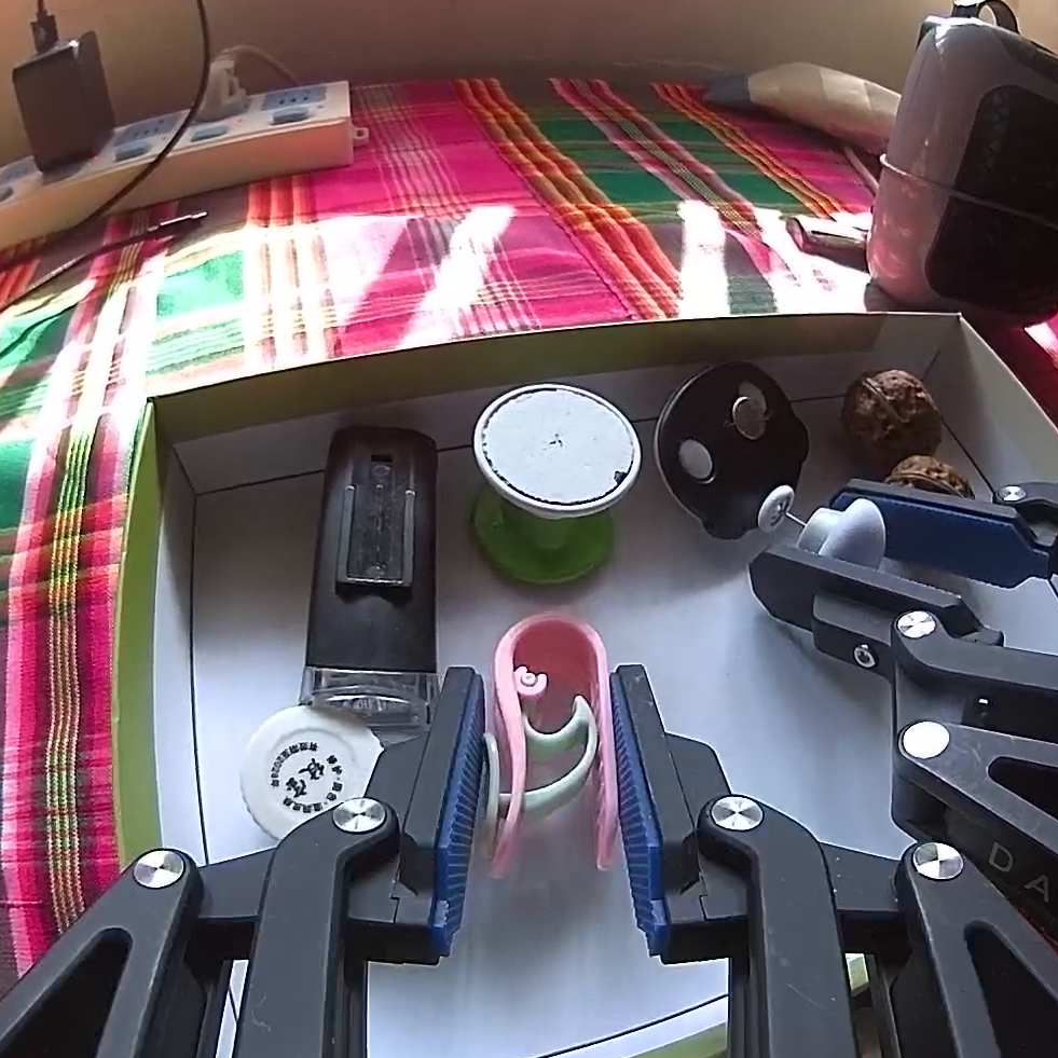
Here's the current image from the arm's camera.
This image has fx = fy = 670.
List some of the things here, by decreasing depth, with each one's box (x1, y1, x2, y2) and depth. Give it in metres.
1. black power adapter: [12, 14, 114, 171], 0.206 m
2. black plastic disc: [655, 362, 809, 539], 0.152 m
3. green and white stand: [472, 385, 642, 586], 0.131 m

